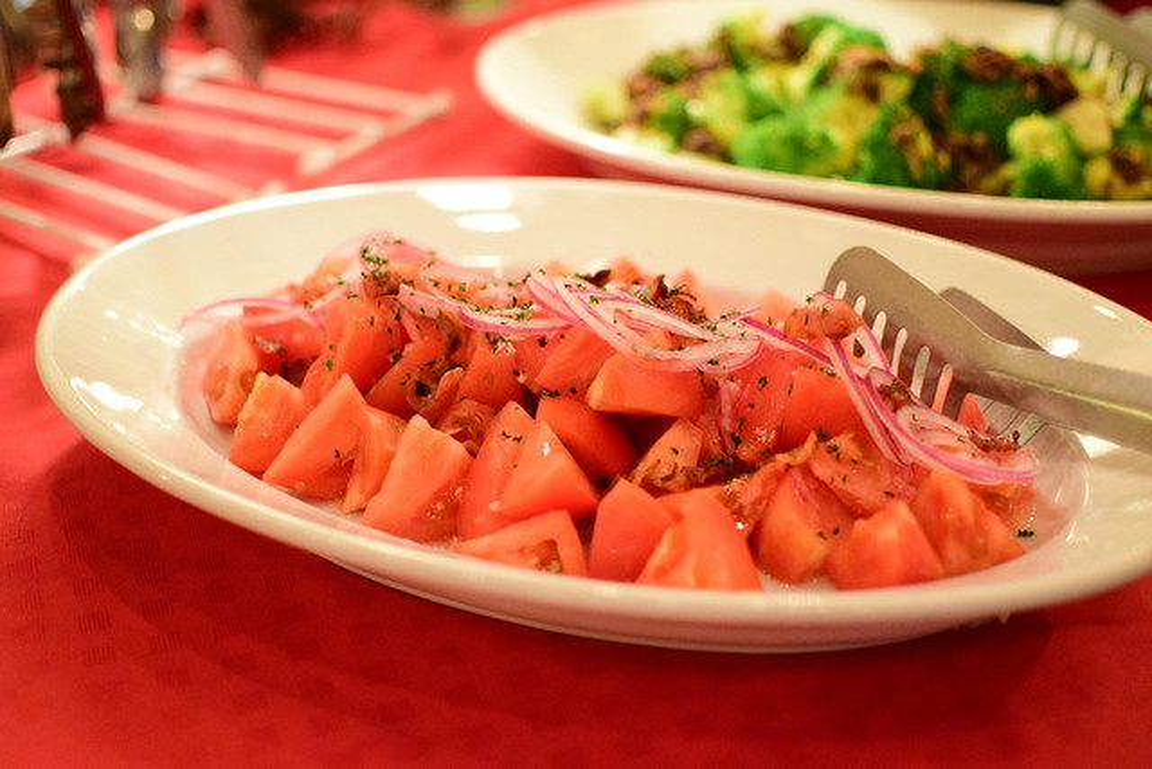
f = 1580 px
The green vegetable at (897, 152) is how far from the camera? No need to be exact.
65 cm
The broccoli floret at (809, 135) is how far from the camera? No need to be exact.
66 cm
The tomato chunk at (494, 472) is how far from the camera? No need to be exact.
46 cm
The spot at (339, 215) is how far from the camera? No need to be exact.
60 cm
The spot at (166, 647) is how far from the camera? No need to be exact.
44 cm
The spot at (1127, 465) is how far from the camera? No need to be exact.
45 cm
